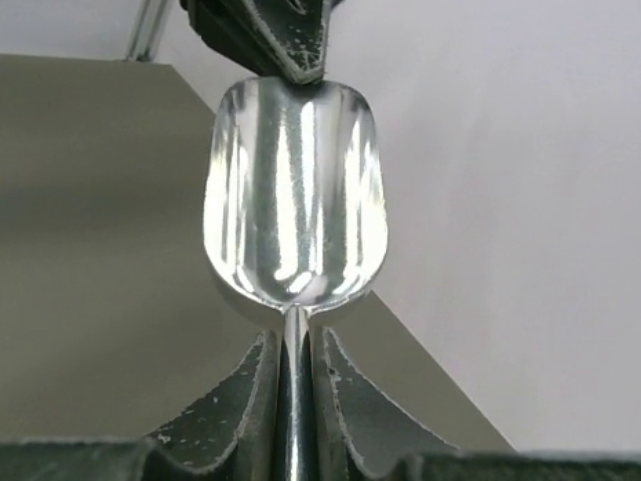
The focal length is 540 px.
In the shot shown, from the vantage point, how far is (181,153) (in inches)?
26.34

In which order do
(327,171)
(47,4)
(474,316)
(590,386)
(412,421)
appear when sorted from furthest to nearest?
1. (47,4)
2. (474,316)
3. (590,386)
4. (327,171)
5. (412,421)

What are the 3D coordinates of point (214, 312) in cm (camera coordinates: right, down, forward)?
(-10.1, 6.9, 51.2)

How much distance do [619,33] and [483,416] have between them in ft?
1.321

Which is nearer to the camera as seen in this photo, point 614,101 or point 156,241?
point 614,101

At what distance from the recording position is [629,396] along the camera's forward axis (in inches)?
20.00

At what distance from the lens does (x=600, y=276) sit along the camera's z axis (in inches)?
19.98

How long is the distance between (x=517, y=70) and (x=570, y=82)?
49mm

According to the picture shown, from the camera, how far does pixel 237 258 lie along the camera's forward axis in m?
0.187

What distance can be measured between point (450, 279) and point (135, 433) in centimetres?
36.6

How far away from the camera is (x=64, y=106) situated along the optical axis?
0.619 meters

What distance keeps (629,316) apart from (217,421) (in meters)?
0.514

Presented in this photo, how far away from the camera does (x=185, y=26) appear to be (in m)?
0.785

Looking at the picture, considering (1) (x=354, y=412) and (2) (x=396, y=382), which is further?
(2) (x=396, y=382)

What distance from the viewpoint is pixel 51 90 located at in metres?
0.630

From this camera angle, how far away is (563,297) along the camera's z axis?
1.743 feet

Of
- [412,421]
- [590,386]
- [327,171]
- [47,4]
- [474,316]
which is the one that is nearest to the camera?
[412,421]

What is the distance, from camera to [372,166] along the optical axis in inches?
8.12

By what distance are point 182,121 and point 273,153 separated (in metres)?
0.565

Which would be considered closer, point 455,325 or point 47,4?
point 455,325

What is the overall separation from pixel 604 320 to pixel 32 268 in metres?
0.518

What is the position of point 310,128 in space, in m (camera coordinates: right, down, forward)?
(-0.004, -0.041, 0.203)

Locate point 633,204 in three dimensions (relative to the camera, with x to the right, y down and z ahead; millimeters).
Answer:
(277, -31, 481)
